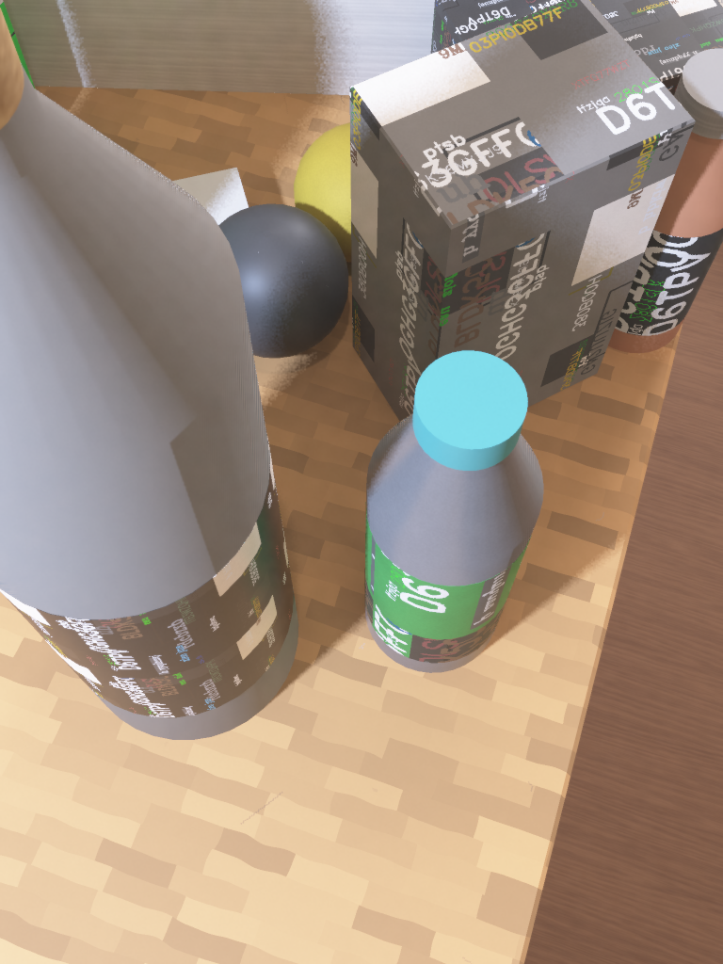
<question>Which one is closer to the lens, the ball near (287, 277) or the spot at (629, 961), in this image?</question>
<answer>Comparing how far the ball near (287, 277) and the spot at (629, 961) are from the camera, the nearer is the ball near (287, 277).</answer>
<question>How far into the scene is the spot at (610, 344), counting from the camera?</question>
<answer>The distance between the lens and the spot at (610, 344) is 49.6 cm.</answer>
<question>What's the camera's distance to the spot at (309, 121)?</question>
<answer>The spot at (309, 121) sits 55.5 cm from the camera.</answer>
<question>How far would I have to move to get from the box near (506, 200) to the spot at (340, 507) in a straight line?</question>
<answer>The segment joining the box near (506, 200) and the spot at (340, 507) has a length of 17.3 cm.</answer>
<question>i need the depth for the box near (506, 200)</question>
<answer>Judging by eye, the box near (506, 200) is 33.2 cm from the camera.</answer>
